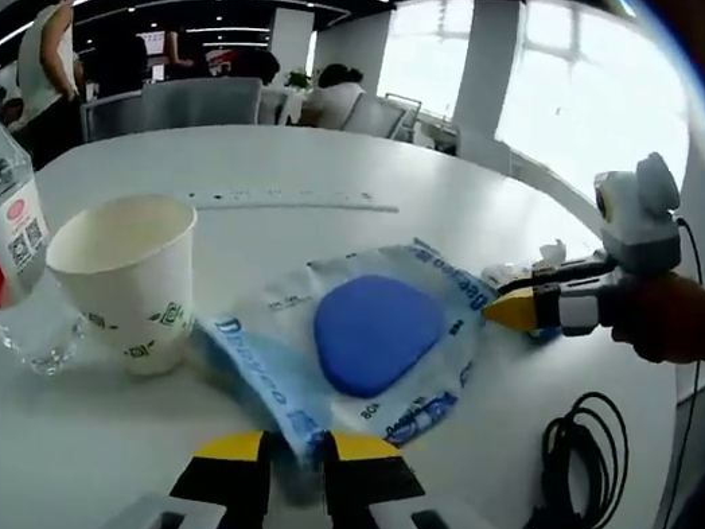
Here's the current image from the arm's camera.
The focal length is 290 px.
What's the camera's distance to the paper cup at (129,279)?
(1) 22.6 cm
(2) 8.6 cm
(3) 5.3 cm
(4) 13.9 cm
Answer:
2
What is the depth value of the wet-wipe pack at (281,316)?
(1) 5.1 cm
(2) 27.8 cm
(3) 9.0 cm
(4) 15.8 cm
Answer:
4
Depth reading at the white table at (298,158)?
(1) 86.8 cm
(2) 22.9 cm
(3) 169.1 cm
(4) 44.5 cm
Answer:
4
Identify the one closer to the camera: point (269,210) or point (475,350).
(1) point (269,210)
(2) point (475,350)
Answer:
2
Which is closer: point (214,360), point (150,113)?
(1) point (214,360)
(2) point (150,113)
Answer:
1
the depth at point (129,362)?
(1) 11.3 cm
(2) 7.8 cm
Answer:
1
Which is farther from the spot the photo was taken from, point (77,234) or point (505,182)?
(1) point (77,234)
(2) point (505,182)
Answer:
2
